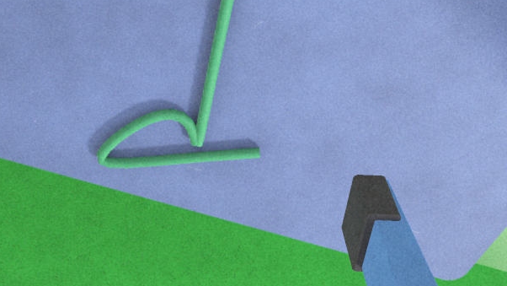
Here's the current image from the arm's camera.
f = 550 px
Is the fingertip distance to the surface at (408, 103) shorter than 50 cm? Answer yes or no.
Yes
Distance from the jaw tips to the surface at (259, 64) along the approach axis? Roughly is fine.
17 cm
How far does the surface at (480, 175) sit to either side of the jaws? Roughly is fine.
Right by 19 cm
